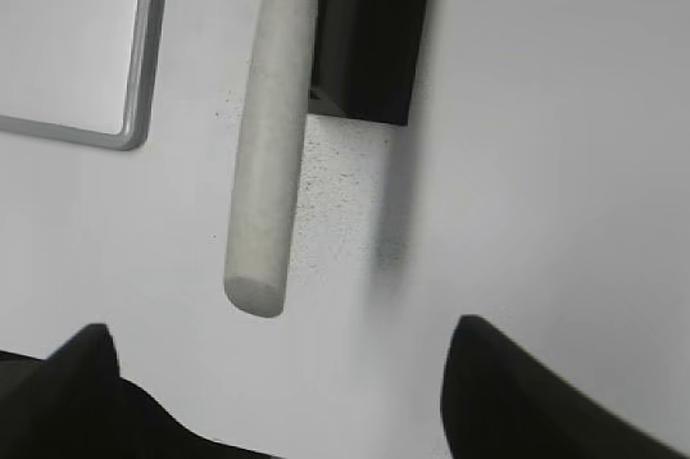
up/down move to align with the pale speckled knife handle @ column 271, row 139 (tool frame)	up 2.5 cm
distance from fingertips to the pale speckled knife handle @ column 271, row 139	8.2 cm
